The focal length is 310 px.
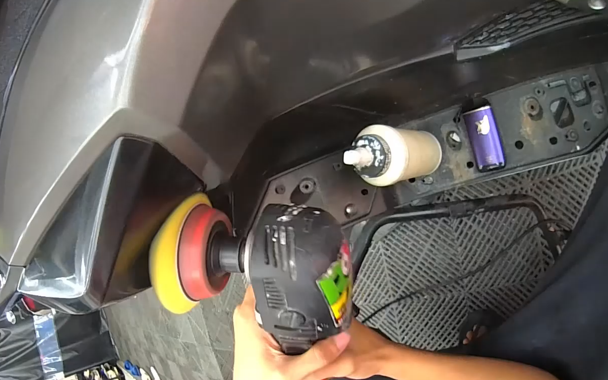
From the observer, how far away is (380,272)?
0.77 m

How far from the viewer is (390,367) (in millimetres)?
271

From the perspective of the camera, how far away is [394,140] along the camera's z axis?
29.8 cm

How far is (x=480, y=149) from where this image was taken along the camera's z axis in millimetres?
358

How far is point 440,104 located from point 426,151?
0.225 ft

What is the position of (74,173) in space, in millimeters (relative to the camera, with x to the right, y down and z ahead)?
(-115, -12, 127)

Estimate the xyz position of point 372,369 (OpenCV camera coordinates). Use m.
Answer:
(0.076, 0.173, 0.267)

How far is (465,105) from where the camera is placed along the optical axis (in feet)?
1.17

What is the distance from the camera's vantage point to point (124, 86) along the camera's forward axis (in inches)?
4.68

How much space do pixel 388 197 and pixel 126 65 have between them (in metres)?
0.38

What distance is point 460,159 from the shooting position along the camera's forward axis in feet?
1.26

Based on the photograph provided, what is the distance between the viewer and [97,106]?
4.71 inches

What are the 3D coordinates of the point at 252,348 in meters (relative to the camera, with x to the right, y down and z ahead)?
(-0.040, 0.134, 0.238)

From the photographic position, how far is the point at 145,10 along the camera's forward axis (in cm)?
10.8
